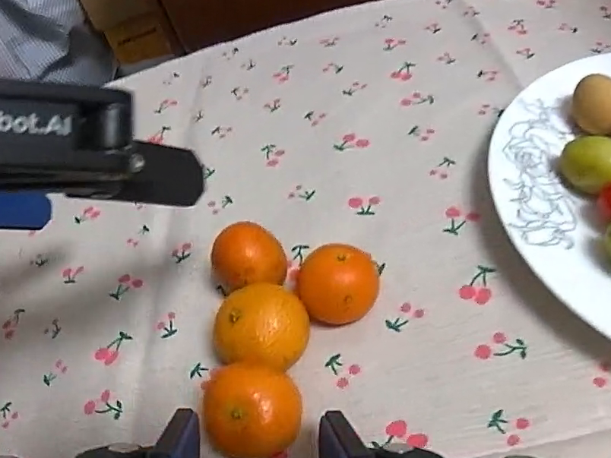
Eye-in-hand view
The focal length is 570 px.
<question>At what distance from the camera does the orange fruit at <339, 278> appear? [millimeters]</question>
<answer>around 197 mm</answer>
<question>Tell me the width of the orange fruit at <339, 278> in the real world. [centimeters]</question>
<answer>around 3.0 cm</answer>
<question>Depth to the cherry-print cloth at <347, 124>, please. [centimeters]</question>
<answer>around 28.3 cm</answer>
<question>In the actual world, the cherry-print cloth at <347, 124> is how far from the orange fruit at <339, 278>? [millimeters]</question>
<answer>around 120 mm</answer>
